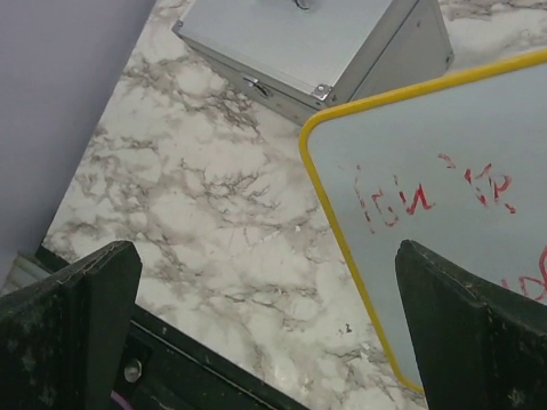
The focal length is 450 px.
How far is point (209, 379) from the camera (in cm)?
54.0
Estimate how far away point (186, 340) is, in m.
0.574
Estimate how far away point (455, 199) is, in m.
0.286
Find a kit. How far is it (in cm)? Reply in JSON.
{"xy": [313, 19], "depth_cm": 42.6}
